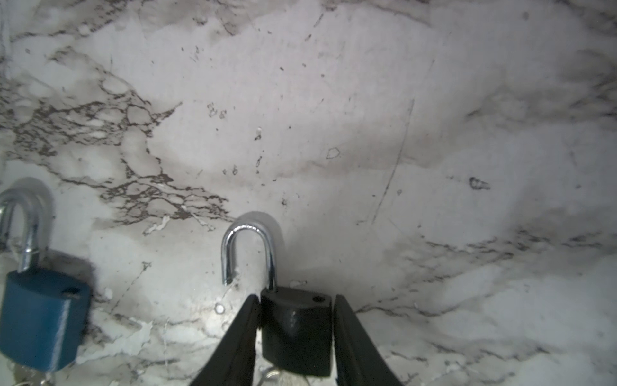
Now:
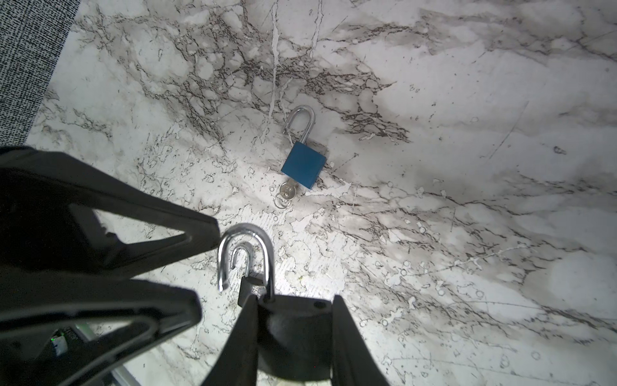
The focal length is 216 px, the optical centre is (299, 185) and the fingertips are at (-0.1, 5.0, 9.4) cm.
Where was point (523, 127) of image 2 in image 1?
[415, 151]
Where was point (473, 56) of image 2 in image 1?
[304, 26]
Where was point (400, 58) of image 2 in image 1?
[177, 51]
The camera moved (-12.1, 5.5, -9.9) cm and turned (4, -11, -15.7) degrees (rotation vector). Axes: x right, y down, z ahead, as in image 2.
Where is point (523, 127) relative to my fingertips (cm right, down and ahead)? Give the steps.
Match in image 1: (415, 151)
Lens distortion: small
Corrected for the turn = (415, 151) rotated by (-4, 11, 15.7) degrees = (478, 206)
Parallax in y = 206 - 127 = 79 px
Pixels from centre = 206 - 185 = 21 px
Depth = (focal length * move down - pixels from centre * move ahead) / parallax = (216 * 5.5 - 21 * (-9.9)) / 79 = (1188 - (-207.9)) / 79 = 1395.9 / 79 = 17.7 cm
Right of the camera ≈ 18.5 cm
Down from the camera ≈ -4.5 cm
From the fingertips = (right, down, depth) - fingertips = (18.5, -4.5, 17.7) - (-0.1, 5.0, 9.4) = (18.6, -9.5, 8.3) cm
Between the fingers? no
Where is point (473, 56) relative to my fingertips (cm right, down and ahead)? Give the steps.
Match in image 1: (304, 26)
Lens distortion: small
Corrected for the turn = (304, 26) rotated by (-4, 11, 15.7) degrees = (386, 55)
Parallax in x = 386 - 473 = -87 px
Pixels from centre = 386 - 299 = 87 px
Depth = (focal length * move right - pixels from centre * move ahead) / parallax = (216 * (-12.1) - 87 * (-9.9)) / (-87) = (-2613.6 - (-861.3)) / (-87) = -1752.3 / (-87) = 20.1 cm
Right of the camera ≈ 16.2 cm
Down from the camera ≈ -11.2 cm
From the fingertips = (right, down, depth) - fingertips = (16.2, -11.2, 20.1) - (-0.1, 5.0, 9.4) = (16.3, -16.2, 10.7) cm
Between the fingers? no
